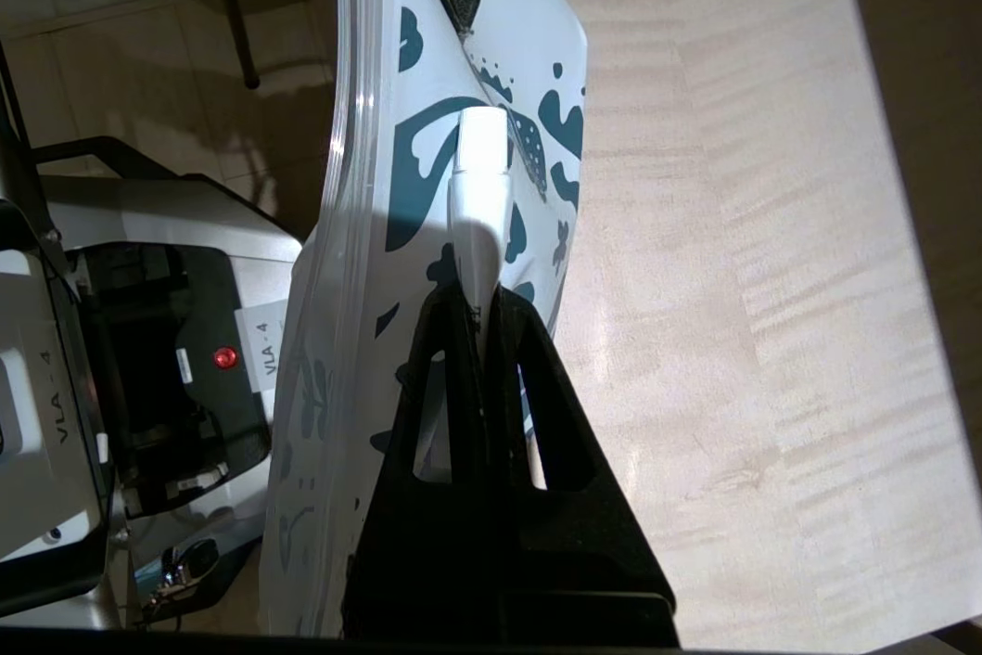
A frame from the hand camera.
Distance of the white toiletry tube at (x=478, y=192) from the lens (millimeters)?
approximately 108 mm

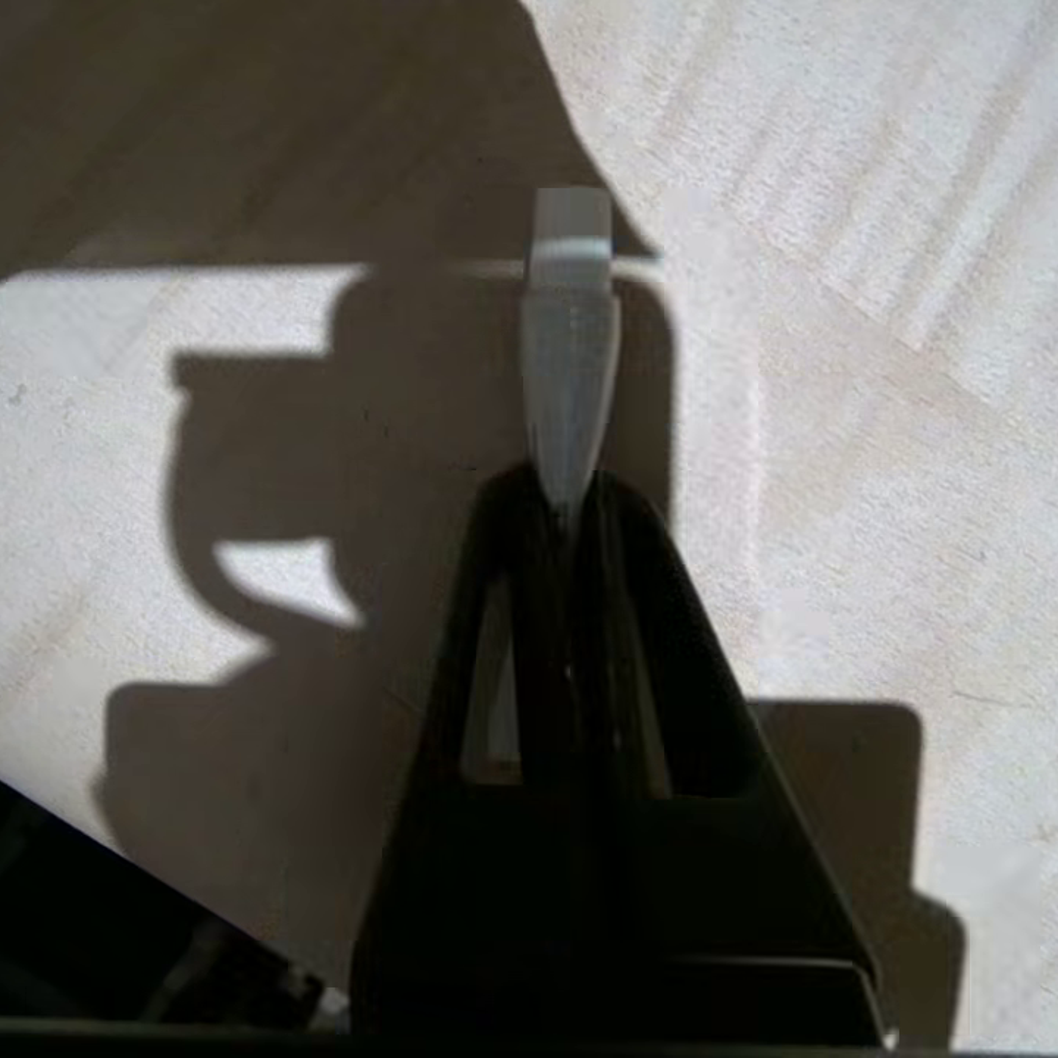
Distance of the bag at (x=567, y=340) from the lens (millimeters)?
approximately 110 mm

